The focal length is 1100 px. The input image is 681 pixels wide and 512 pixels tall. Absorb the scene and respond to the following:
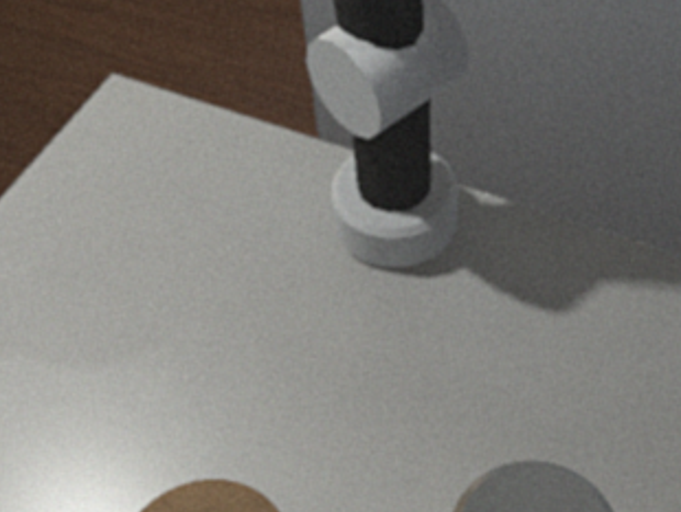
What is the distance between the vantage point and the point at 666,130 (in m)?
0.931

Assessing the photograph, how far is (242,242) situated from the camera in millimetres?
670

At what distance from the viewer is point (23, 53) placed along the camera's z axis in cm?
218.5

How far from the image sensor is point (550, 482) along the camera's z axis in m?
0.424

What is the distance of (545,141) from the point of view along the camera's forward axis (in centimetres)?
101.0

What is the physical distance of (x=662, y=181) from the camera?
3.205 feet

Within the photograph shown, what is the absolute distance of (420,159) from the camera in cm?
60.4

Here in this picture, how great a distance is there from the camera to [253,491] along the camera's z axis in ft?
1.844
